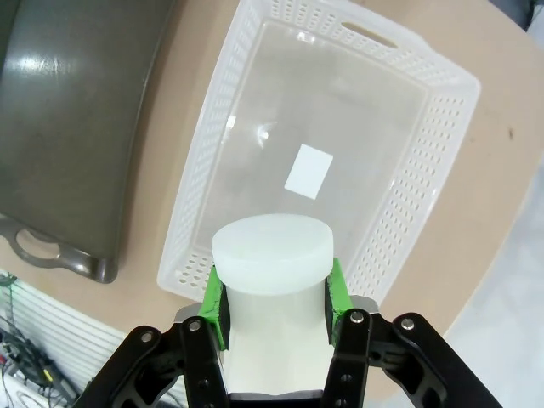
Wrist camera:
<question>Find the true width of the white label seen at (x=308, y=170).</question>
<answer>~36 mm</answer>
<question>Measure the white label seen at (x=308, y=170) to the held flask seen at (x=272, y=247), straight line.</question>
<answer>~202 mm</answer>
